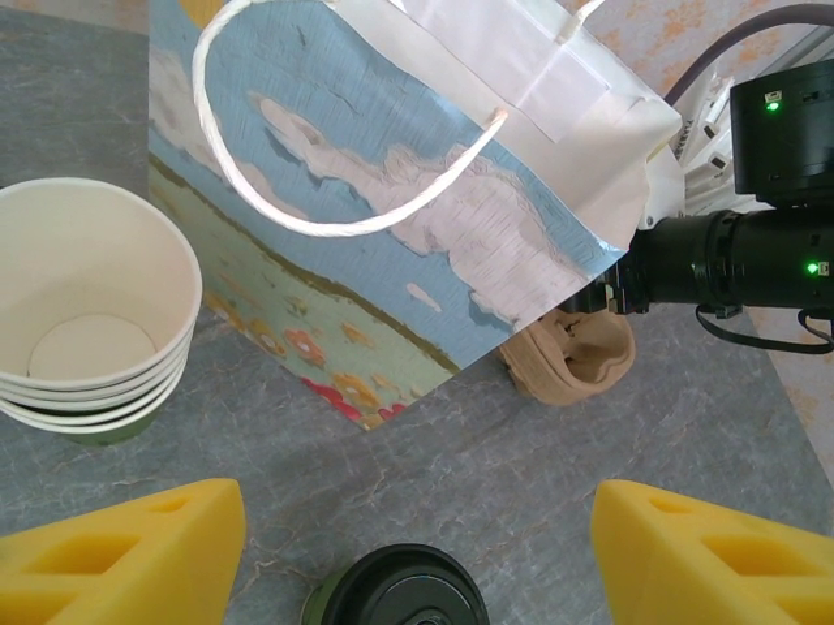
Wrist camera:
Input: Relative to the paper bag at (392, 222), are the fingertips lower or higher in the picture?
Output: Lower.
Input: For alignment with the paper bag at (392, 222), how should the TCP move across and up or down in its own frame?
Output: Left by 0.7 cm and up by 3.2 cm.
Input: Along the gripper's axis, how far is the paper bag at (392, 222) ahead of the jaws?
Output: 7.4 cm.
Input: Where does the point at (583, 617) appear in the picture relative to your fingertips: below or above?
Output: Below.
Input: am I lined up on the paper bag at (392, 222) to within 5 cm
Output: Yes.
